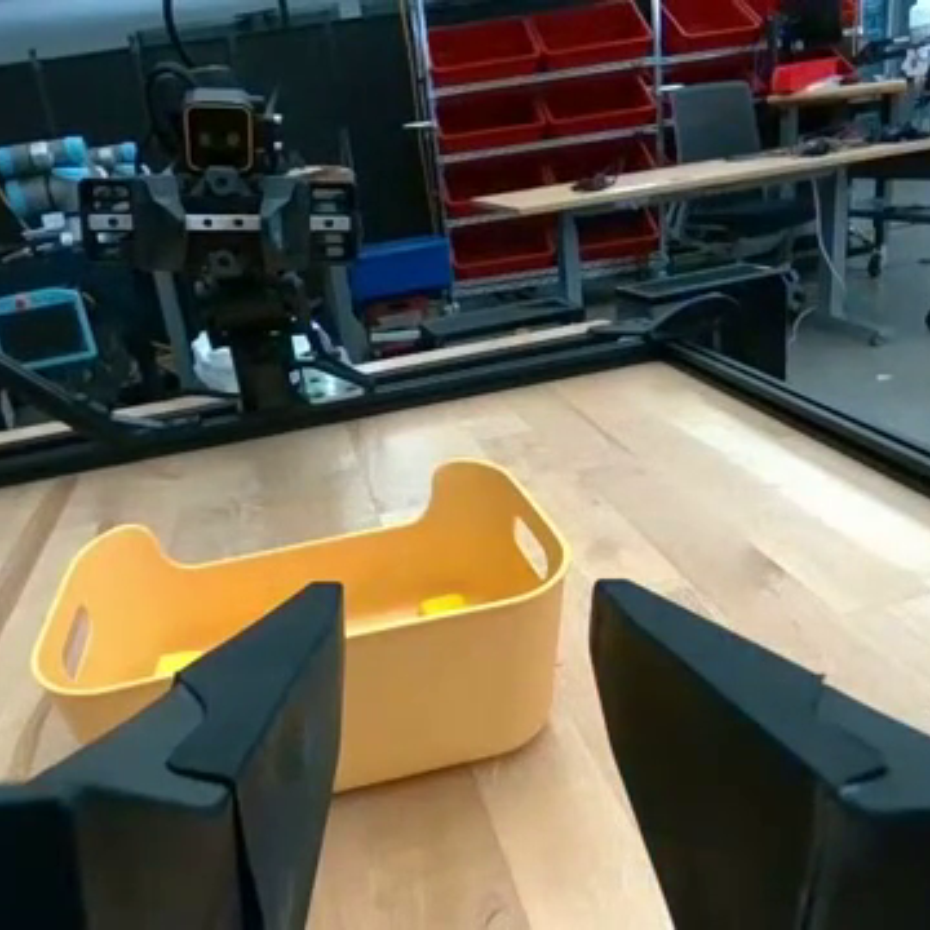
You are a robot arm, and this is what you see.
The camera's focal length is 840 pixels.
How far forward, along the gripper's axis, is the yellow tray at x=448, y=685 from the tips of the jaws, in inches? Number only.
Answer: 6.1
